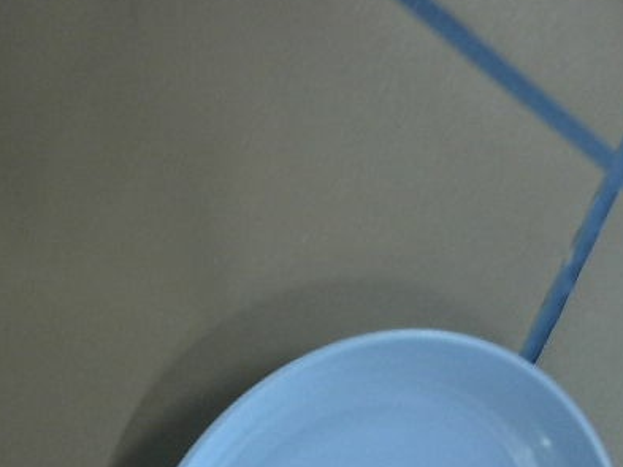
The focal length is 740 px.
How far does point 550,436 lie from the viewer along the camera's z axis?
287 millimetres

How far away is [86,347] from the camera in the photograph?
0.777 ft

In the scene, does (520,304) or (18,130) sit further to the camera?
(520,304)

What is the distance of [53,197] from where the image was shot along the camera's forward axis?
0.771ft

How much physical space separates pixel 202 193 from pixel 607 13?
0.19 meters

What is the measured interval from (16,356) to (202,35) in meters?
0.12

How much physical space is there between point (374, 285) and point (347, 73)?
3.11 inches

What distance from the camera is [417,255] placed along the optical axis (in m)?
0.29

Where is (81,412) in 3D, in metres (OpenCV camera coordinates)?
(-0.075, 0.059, 0.235)

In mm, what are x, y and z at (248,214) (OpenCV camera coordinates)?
(-22, -7, 260)

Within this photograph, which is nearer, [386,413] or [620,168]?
[386,413]

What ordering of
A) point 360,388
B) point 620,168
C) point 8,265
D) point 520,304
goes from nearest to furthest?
point 8,265 → point 360,388 → point 520,304 → point 620,168

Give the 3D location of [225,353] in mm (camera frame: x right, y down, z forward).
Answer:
(-30, 42, 255)

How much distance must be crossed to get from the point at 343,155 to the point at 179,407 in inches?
4.26

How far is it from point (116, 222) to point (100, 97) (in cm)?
4.1

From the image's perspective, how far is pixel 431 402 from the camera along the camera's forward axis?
278 mm

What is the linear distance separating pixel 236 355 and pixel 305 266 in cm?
4.1

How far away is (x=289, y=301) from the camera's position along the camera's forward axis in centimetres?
26.5

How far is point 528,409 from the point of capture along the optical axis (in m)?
0.28

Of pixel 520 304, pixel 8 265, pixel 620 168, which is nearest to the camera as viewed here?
pixel 8 265

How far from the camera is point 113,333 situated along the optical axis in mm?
240

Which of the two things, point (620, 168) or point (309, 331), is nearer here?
point (309, 331)

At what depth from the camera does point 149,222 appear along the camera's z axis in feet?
0.81
